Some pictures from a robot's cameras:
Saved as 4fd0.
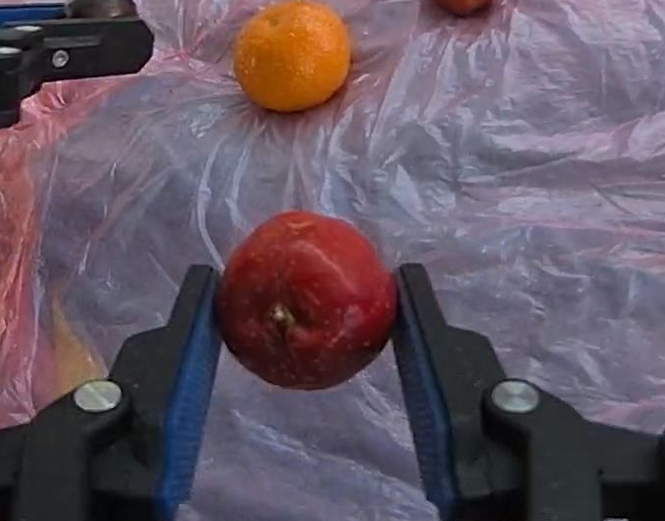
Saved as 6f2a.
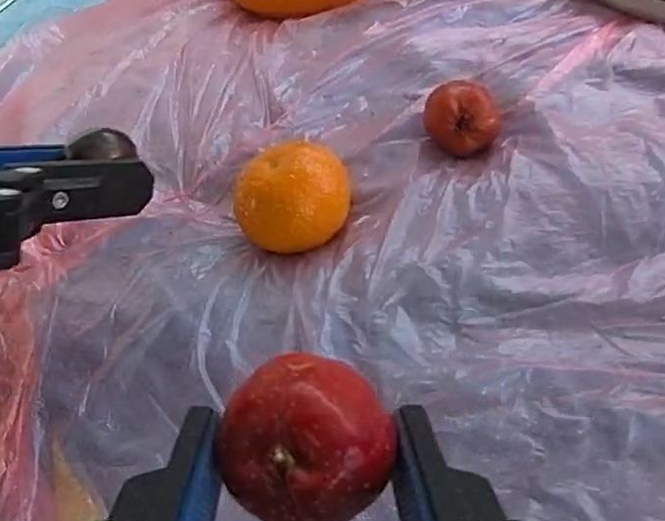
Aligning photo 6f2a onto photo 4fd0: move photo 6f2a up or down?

Up.

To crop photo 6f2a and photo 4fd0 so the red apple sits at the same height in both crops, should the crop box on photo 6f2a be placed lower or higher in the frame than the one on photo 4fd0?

Lower.

